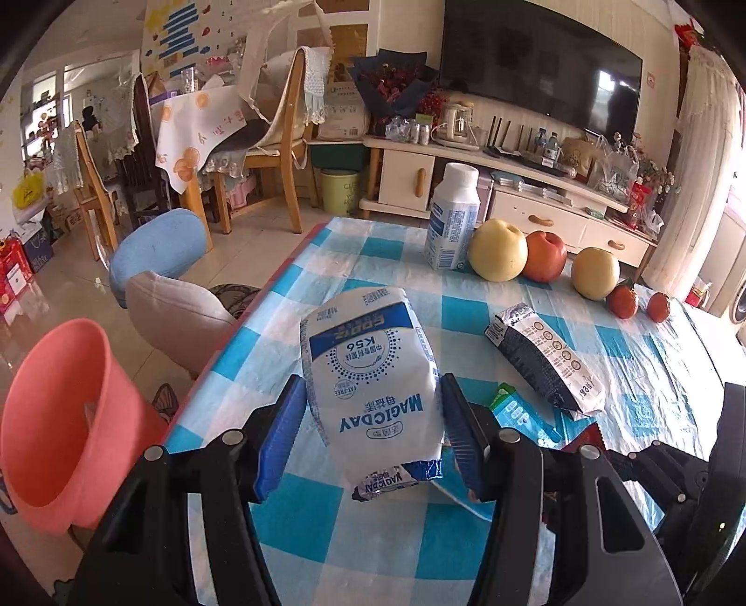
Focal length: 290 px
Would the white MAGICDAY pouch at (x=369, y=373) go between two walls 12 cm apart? Yes
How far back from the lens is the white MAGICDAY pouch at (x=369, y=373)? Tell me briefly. Roughly 11.0 cm from the viewpoint.
